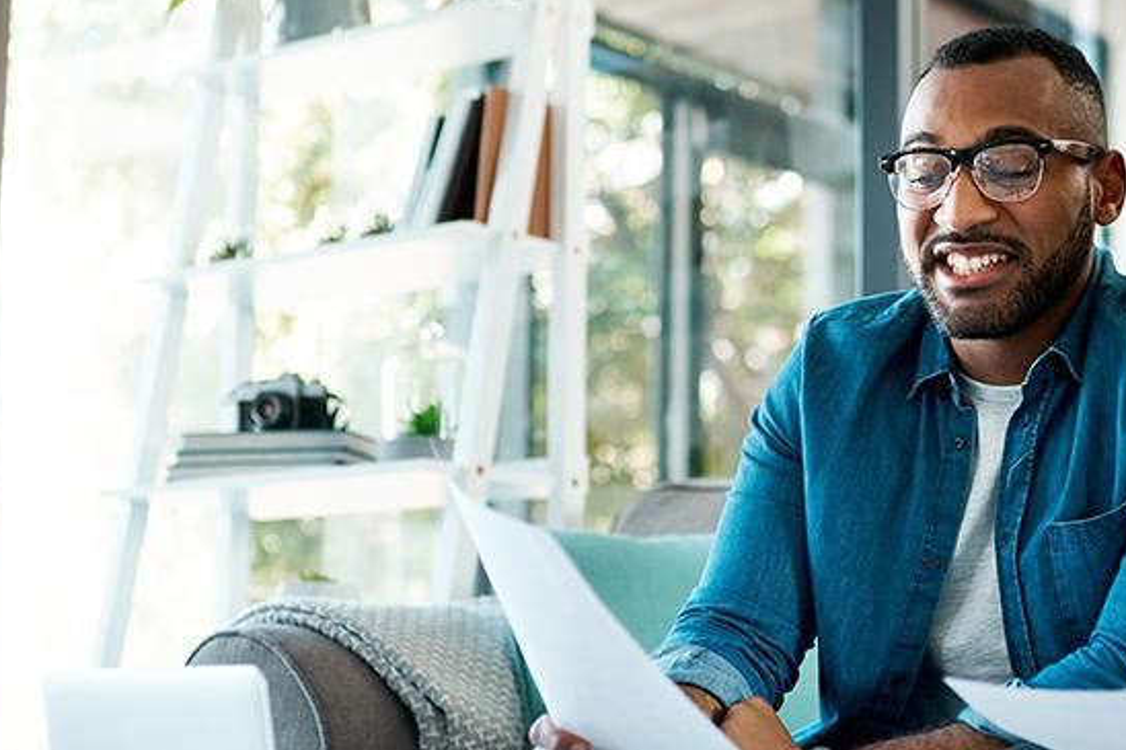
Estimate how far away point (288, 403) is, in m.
3.176
